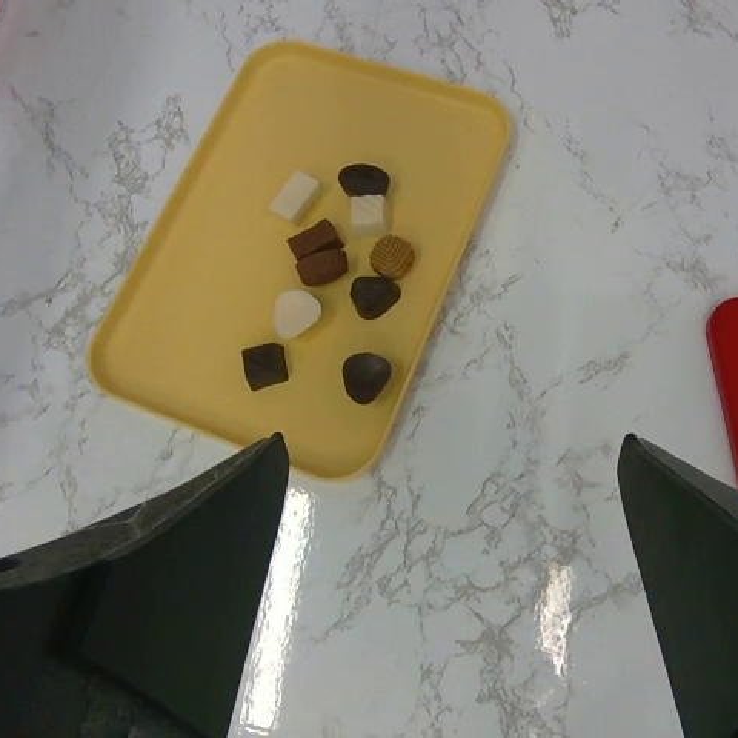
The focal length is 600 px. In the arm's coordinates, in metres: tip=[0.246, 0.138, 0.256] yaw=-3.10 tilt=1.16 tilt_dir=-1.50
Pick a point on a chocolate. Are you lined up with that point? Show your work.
Chocolate: at (365, 369)
Going straight down, the gripper lands at: (481, 513)
Offset right in the picture ≈ -0.072 m
Offset up in the picture ≈ 0.089 m
Picture right, in the arm's axes = (cos(yaw), sin(yaw)) = (cos(-3.10), sin(-3.10)) = (-0.999, -0.042)
Picture up, in the arm's axes = (-sin(yaw), cos(yaw)) = (0.042, -0.999)
Move = offset right · picture right + offset up · picture up = -0.072 · (-0.999, -0.042) + 0.089 · (0.042, -0.999) = (0.076, -0.086) m
Target = tip + move = (0.246, 0.138) + (0.076, -0.086) = (0.322, 0.052) m
Distance to move = √(0.076² + (-0.086)²) = 0.115 m
Lined up (within 0.02 m)? 0.115 ≥ 0.02, so no
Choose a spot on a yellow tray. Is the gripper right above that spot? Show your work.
Yellow tray: at (308, 108)
Going straight down, the gripper lands at: (481, 513)
Offset right in the picture ≈ -0.128 m
Offset up in the picture ≈ 0.309 m
Picture right, in the arm's axes = (cos(yaw), sin(yaw)) = (cos(-3.10), sin(-3.10)) = (-0.999, -0.042)
Picture up, in the arm's axes = (-sin(yaw), cos(yaw)) = (0.042, -0.999)
Move = offset right · picture right + offset up · picture up = -0.128 · (-0.999, -0.042) + 0.309 · (0.042, -0.999) = (0.141, -0.303) m
Target = tip + move = (0.246, 0.138) + (0.141, -0.303) = (0.387, -0.165) m
Distance to move = √(0.141² + (-0.303)²) = 0.334 m
Lined up (within 0.02 m)? 0.334 ≥ 0.02, so no
